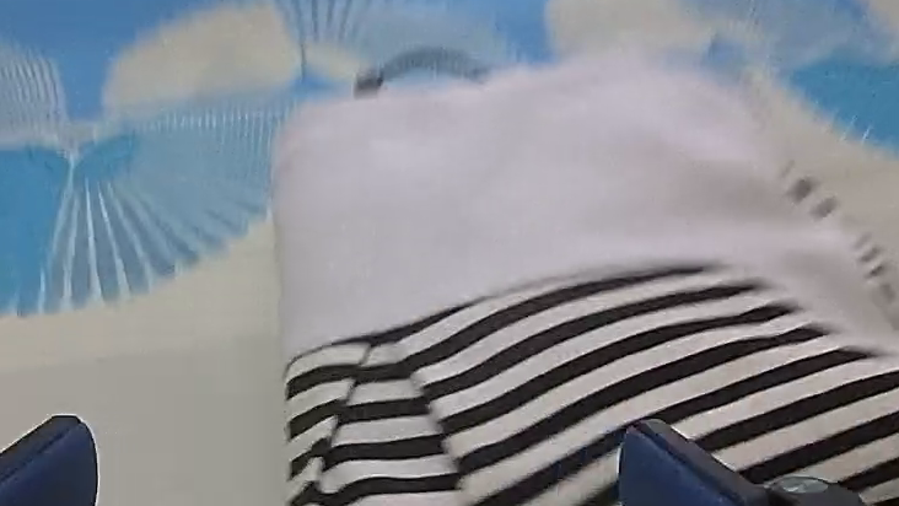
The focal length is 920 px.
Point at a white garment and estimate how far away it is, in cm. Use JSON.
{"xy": [414, 204], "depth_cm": 36.4}
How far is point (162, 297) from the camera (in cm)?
43.1
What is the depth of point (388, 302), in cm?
33.0
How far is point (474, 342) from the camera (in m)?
0.309
